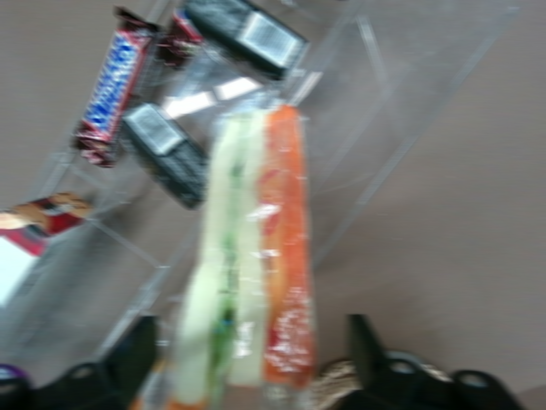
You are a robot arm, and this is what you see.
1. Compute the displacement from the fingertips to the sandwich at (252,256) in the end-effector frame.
Should be 1 millimetre to the left, 33 millimetres up and 11 millimetres back.
